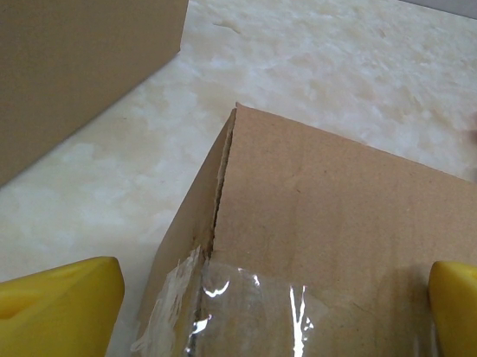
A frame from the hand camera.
If a hook dragged the box at column 93, row 11 horizontally until it lined up with the picture's centre, would it move right or left?
A) left B) right
B)
Suppose the box at column 93, row 11 gets flicked horizontally so it leaves the picture as soon as possible. Does it go right or left?
A) left B) right
A)
